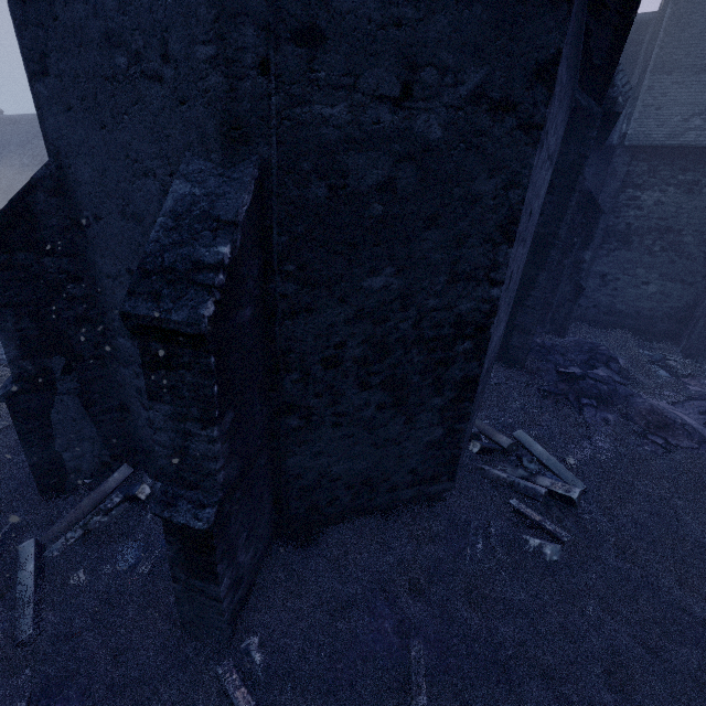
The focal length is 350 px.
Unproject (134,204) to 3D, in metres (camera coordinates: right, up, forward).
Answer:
(-2.32, 1.57, 3.73)

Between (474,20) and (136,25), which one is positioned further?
(474,20)

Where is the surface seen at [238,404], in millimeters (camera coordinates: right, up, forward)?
(-1072, -482, 3314)

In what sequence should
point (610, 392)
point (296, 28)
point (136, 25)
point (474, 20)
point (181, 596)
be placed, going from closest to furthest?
point (296, 28) → point (136, 25) → point (474, 20) → point (181, 596) → point (610, 392)

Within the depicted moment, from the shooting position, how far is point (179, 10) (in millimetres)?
2684

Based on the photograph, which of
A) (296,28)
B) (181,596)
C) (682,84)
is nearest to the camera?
(296,28)

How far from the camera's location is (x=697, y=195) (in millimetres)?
12016

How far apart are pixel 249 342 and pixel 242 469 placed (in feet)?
4.40

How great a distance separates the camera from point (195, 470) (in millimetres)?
3184

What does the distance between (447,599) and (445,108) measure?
5.63 metres

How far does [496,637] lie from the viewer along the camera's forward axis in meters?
4.18

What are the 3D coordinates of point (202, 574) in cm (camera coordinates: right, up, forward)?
(-150, -220, 352)

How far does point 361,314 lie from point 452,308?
1.23 metres

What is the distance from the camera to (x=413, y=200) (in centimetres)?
365

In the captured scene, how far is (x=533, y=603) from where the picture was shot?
178 inches

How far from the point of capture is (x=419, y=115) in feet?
10.9

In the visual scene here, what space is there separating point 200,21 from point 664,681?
777 centimetres

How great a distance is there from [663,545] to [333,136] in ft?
23.9

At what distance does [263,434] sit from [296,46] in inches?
143

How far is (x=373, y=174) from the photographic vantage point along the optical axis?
11.2ft

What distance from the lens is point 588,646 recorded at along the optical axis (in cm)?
415

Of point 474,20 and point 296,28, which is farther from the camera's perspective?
point 474,20

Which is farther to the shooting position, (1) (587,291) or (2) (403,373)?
(1) (587,291)
